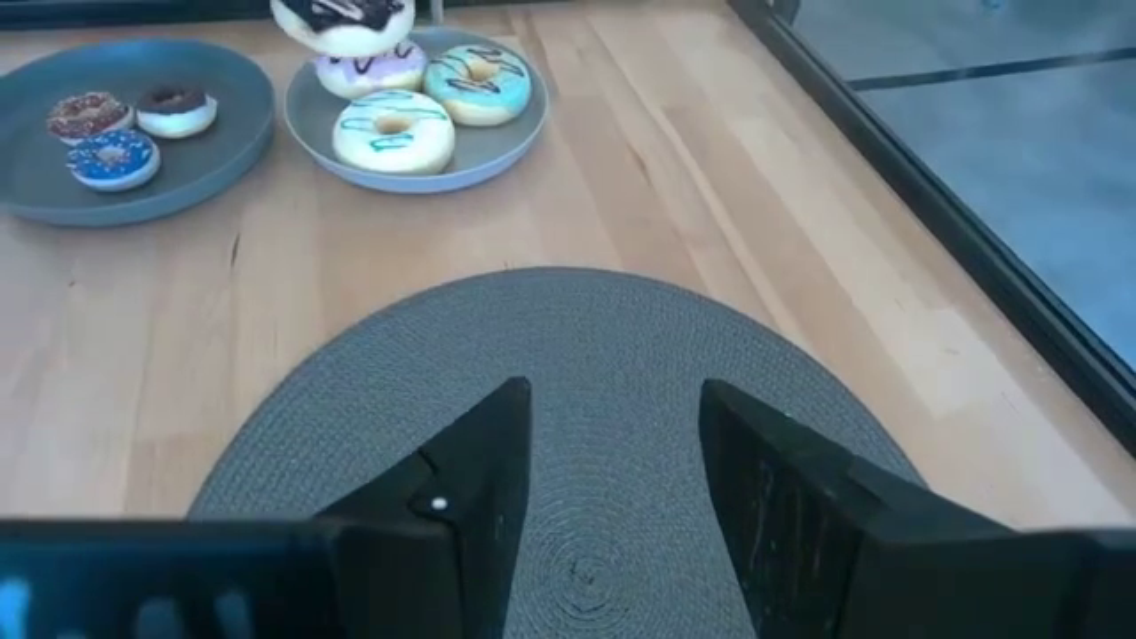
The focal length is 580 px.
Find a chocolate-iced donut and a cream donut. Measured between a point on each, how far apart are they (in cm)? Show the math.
Chocolate-iced donut: pixel (345, 27), depth: about 35.3 cm
Cream donut: pixel (393, 135), depth: about 38.7 cm
Difference across the image: about 6.0 cm
Depth difference = 38.7 - 35.3 = 3.4 cm
Straight-line distance = sqrt(difference across the image^2 + depth difference^2) = sqrt(6.0^2 + 3.4^2) = 6.9 cm
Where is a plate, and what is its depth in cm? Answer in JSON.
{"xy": [206, 160], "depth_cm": 39.0}
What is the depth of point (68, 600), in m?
0.04
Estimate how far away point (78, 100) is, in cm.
39.4
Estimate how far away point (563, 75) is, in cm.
50.1
